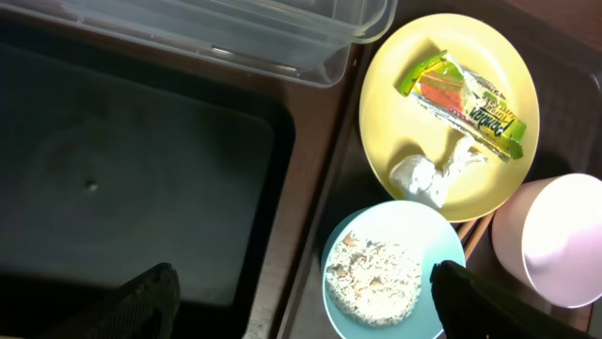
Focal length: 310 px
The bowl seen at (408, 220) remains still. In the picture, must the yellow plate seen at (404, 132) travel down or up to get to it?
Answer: Down.
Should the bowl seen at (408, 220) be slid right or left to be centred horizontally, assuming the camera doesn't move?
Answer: Left.
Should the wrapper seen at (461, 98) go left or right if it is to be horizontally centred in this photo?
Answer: Left.
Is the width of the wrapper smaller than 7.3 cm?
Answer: Yes.
